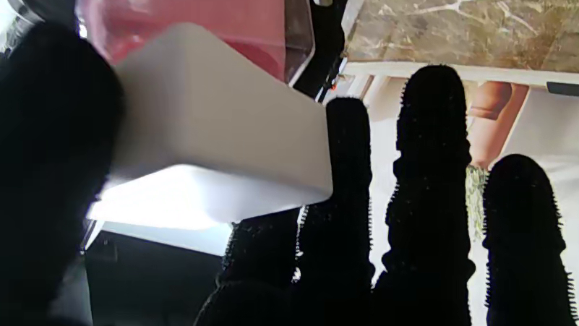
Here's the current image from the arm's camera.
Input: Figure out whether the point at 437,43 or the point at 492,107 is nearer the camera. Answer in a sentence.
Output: For the point at 492,107 versus the point at 437,43, closer to the camera is the point at 437,43.
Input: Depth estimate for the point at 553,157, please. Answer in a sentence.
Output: As far as I can tell, the point at 553,157 is 565mm from the camera.
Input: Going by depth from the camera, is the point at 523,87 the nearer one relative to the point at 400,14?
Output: No
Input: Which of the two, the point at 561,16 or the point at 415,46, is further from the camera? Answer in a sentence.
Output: Between the point at 561,16 and the point at 415,46, the one lying at greater depth is the point at 415,46.
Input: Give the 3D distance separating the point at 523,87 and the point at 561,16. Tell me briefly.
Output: The point at 523,87 and the point at 561,16 are 289mm apart.
